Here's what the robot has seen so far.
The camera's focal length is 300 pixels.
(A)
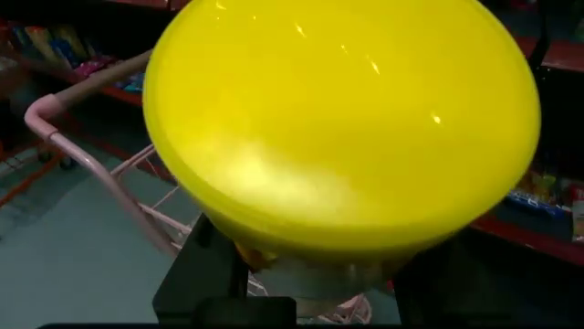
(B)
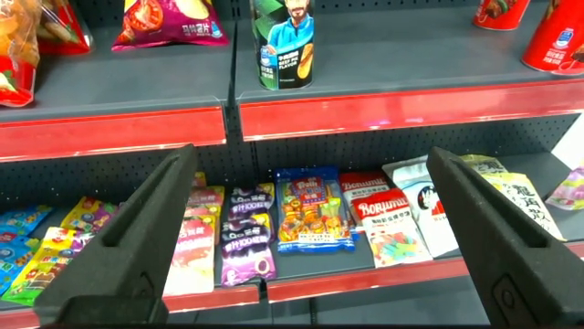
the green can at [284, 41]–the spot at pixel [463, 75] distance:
0.7 ft
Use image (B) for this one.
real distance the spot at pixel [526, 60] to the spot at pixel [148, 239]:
1.5 ft
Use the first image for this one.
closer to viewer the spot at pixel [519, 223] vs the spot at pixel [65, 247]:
The spot at pixel [519, 223]
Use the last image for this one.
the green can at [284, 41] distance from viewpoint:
1.0 ft
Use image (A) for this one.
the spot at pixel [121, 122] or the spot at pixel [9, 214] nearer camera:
The spot at pixel [9, 214]
